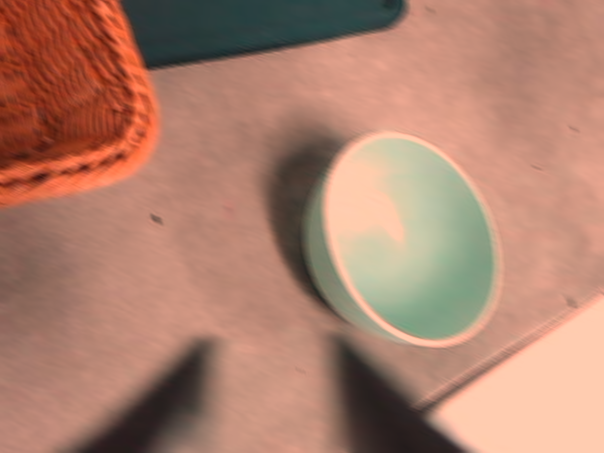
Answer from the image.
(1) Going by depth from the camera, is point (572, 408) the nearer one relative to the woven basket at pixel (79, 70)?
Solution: No
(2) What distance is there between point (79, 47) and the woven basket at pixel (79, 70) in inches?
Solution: Somewhere around 0.4 inches.
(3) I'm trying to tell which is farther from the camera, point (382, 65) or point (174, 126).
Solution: Point (382, 65), by depth.
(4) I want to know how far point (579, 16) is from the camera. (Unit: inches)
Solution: Approximately 24.3 inches.
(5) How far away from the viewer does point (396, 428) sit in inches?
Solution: Somewhere near 3.5 inches.
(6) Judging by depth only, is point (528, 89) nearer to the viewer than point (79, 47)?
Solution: No
